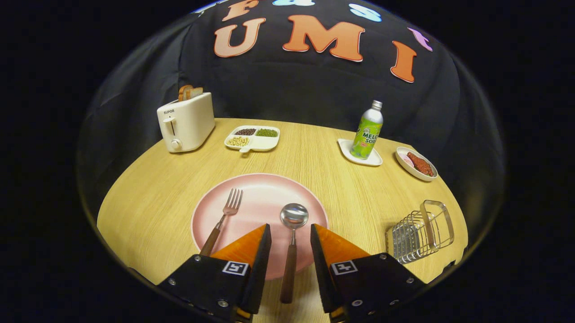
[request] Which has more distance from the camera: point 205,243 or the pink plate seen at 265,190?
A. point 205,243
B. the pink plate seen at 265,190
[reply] B
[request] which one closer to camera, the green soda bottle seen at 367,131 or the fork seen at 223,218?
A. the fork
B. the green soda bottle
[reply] A
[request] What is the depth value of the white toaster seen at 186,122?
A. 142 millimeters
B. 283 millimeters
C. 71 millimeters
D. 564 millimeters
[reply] B
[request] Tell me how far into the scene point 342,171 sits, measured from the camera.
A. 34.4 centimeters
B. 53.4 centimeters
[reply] A
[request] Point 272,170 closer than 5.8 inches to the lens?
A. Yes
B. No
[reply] B
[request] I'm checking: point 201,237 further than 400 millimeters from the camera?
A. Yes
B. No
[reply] B
